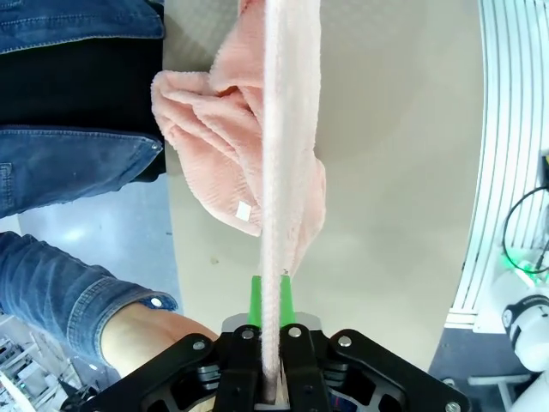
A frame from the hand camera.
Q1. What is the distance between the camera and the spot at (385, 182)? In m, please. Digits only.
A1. 0.503

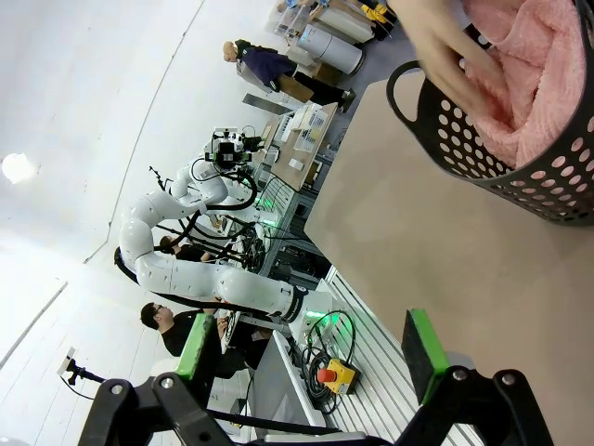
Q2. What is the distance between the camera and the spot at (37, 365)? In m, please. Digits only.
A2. 1.793

